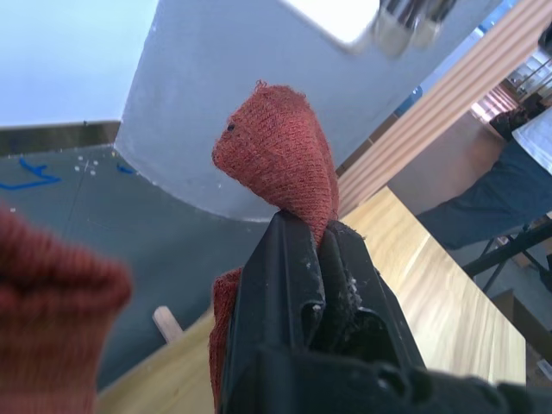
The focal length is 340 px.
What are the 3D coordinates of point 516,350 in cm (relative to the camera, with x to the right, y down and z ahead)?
(27.8, 16.5, 38.8)

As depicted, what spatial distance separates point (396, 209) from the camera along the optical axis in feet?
1.627

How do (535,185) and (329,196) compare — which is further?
(535,185)

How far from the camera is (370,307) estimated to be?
61mm

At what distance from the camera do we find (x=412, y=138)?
0.326 meters

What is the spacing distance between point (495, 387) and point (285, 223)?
0.048 meters

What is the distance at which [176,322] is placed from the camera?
827 mm

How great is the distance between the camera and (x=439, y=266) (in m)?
0.443

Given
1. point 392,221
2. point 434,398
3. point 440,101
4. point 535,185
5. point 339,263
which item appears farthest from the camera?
point 535,185

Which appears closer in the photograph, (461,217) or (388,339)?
(388,339)

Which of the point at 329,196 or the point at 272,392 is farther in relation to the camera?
the point at 329,196

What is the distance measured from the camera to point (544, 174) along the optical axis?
0.836 meters

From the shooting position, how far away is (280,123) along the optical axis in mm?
88

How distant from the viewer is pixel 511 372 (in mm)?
362

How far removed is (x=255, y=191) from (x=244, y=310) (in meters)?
0.037

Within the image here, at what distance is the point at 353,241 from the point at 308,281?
2.1 centimetres

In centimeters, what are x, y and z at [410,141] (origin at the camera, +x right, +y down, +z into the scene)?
(13.1, -6.3, 32.8)

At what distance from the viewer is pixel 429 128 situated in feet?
1.030

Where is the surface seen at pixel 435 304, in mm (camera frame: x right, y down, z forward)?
(185, 111, 390)

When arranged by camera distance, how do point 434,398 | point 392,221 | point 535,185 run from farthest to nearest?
point 535,185 > point 392,221 > point 434,398
